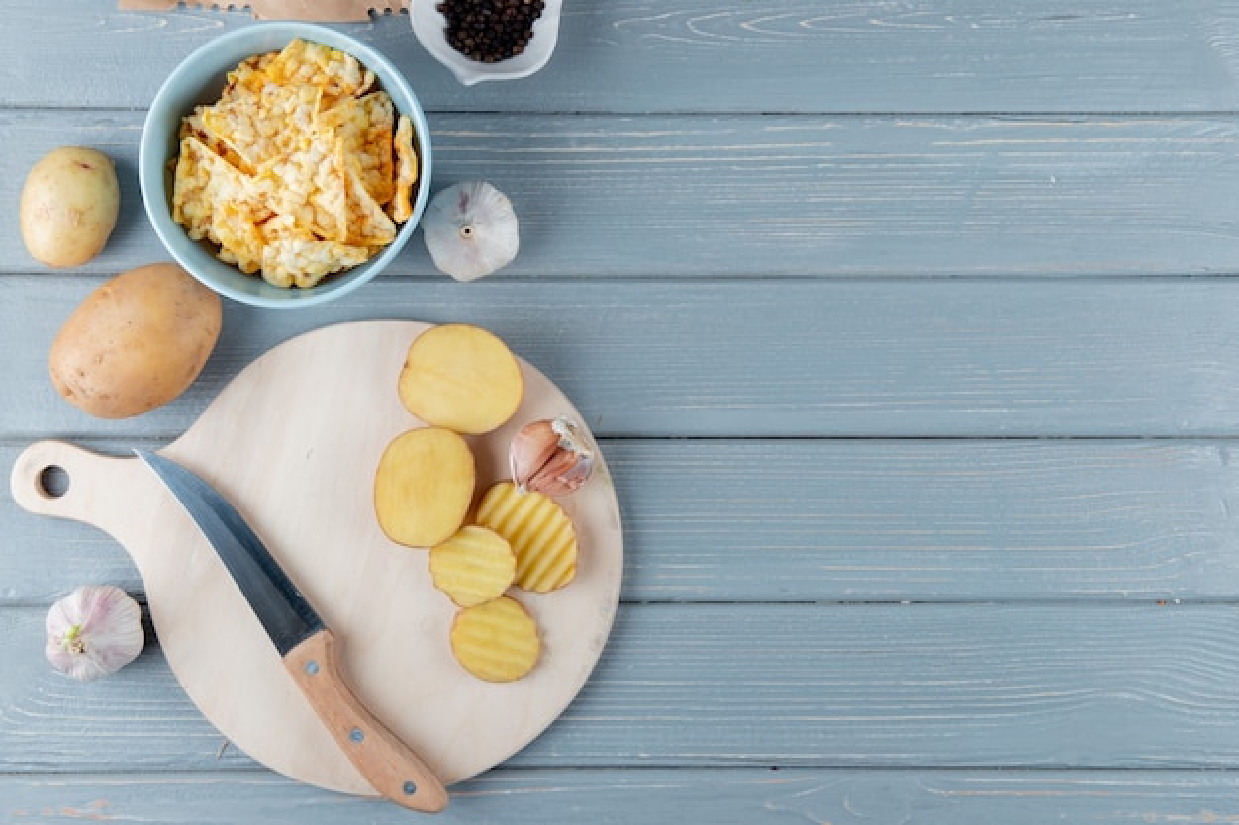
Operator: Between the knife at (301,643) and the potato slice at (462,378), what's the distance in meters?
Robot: 0.160m.
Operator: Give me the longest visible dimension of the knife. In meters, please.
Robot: 0.239m.
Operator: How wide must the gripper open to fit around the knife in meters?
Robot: 0.027m.
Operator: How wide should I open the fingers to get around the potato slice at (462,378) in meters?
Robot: 0.064m.
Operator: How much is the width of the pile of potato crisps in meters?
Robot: 0.121m.
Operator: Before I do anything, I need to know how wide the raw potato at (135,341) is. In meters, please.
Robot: 0.067m.
